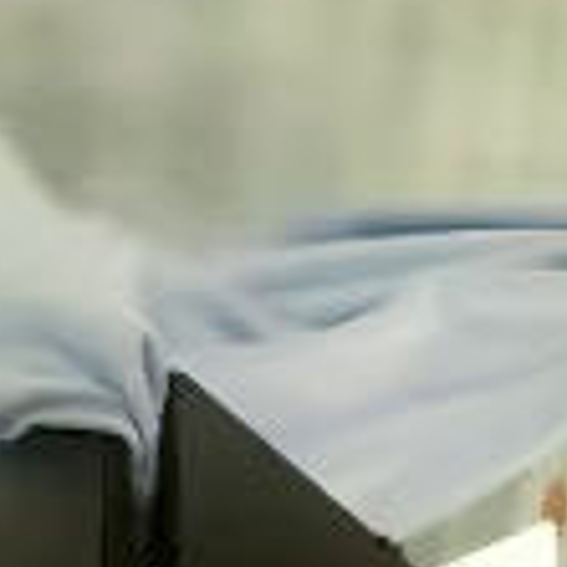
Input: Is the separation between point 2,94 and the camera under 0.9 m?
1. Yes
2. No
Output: 1.
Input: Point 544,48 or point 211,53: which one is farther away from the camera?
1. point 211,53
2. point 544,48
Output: 2.
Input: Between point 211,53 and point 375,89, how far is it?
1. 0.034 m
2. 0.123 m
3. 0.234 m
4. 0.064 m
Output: 2.
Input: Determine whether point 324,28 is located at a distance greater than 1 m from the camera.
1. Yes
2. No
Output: 2.
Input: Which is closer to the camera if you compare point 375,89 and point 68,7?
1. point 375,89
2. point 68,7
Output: 2.
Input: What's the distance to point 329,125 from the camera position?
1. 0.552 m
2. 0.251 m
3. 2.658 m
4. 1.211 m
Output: 1.
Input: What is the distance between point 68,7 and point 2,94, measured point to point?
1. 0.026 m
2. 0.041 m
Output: 2.
